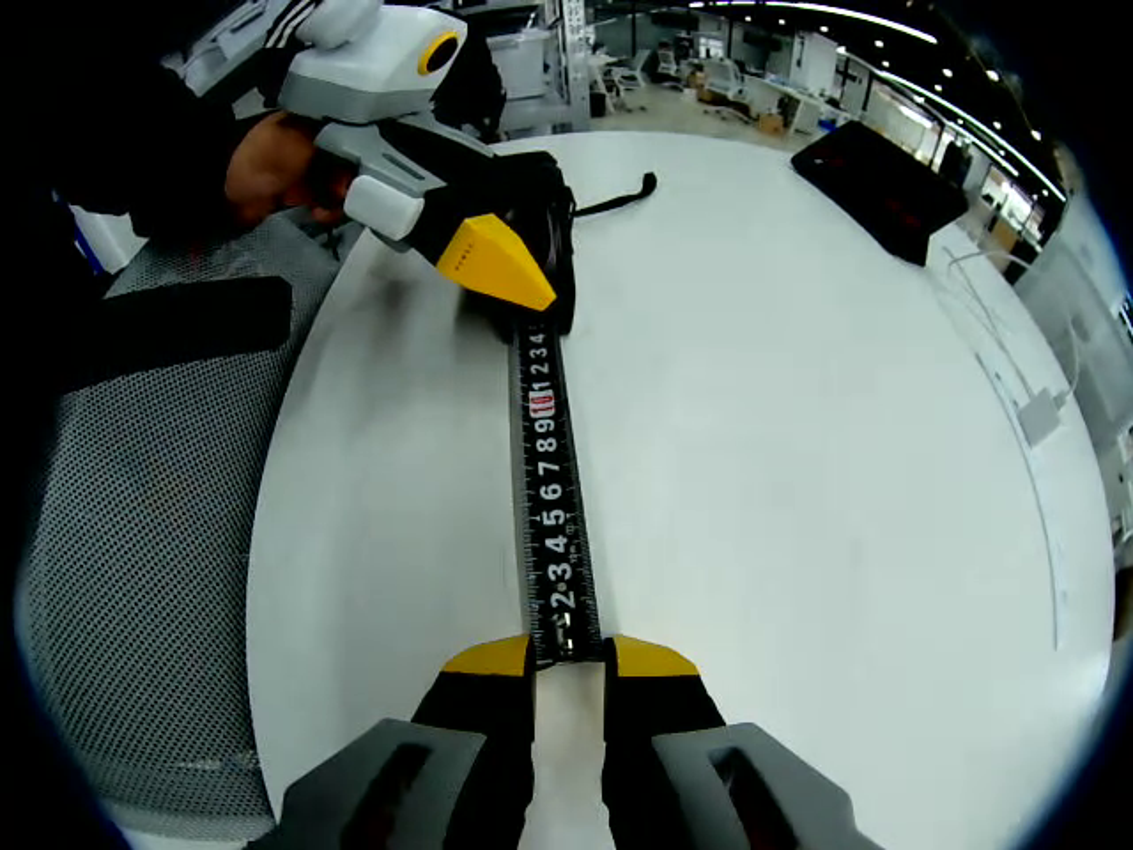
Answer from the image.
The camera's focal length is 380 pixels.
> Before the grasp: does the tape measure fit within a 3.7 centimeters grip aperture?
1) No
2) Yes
2) Yes
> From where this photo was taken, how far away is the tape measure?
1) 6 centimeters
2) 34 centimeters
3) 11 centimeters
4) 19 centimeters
3) 11 centimeters
